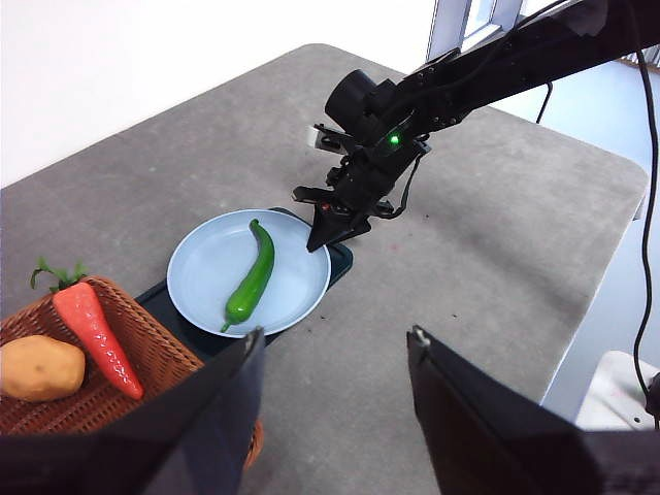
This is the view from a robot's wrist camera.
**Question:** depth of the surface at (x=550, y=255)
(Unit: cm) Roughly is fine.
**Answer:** Approx. 66 centimetres.

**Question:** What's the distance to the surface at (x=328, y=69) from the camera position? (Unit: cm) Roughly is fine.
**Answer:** Approx. 101 centimetres.

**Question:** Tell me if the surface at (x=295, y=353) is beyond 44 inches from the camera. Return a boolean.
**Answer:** False

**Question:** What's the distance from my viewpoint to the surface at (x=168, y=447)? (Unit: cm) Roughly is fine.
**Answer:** Approx. 7 centimetres.

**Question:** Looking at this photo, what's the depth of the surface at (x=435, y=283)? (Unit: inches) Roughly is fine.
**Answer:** Approx. 24 inches.

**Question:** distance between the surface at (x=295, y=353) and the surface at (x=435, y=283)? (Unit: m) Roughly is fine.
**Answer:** Approx. 0.21 metres.

